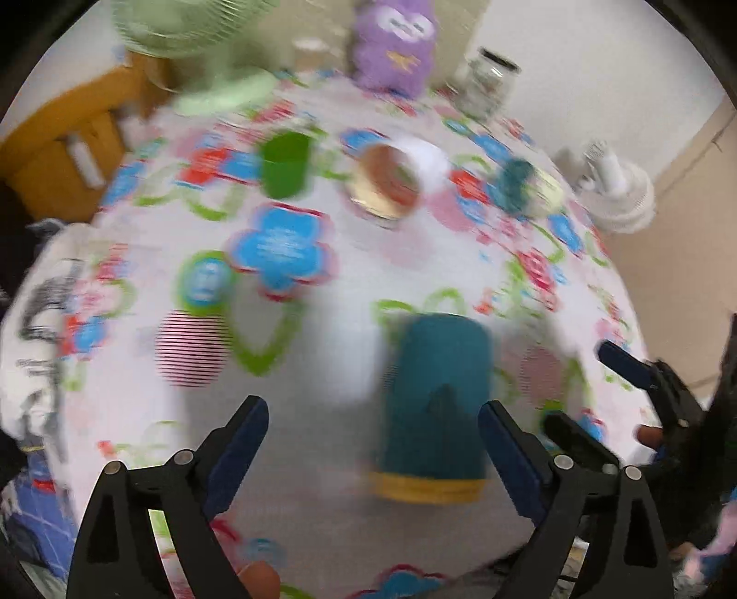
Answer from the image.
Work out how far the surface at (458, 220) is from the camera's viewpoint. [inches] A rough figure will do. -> 11 in
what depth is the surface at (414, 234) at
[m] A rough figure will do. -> 0.25 m
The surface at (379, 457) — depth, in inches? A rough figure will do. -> 7 in
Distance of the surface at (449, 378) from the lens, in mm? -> 152 mm
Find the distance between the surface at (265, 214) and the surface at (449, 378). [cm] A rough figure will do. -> 20 cm
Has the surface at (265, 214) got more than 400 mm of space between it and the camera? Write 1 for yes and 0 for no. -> 0
